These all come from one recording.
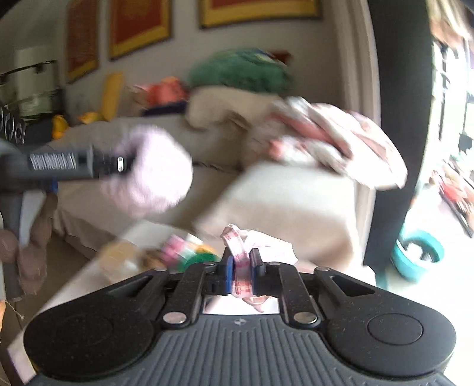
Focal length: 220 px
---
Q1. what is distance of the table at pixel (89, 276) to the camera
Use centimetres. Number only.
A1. 38.7

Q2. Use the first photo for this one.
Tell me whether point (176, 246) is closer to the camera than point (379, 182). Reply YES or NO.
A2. YES

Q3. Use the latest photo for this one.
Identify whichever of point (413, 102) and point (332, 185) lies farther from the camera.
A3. point (413, 102)

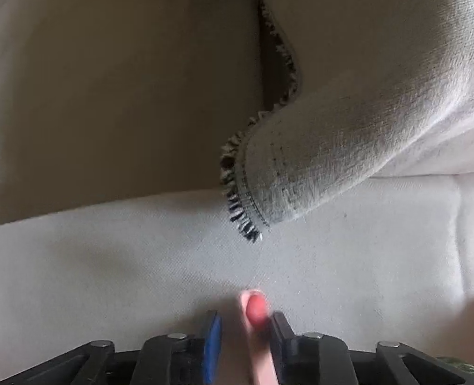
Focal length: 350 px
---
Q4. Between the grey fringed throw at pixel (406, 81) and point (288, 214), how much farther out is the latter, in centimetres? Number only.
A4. 3.6

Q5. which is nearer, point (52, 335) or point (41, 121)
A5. point (52, 335)

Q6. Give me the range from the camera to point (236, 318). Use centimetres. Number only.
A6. 17.5

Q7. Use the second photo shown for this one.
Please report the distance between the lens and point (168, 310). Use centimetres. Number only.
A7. 17.6

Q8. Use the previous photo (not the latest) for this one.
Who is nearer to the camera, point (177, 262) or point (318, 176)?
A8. point (177, 262)

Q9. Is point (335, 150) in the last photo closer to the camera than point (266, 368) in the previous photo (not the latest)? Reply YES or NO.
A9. NO

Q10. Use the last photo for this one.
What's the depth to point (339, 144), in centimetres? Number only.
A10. 12.2

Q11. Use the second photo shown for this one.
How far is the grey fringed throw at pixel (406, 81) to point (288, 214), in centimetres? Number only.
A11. 7.1

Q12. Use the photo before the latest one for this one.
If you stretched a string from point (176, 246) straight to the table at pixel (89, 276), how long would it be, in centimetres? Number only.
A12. 25.1

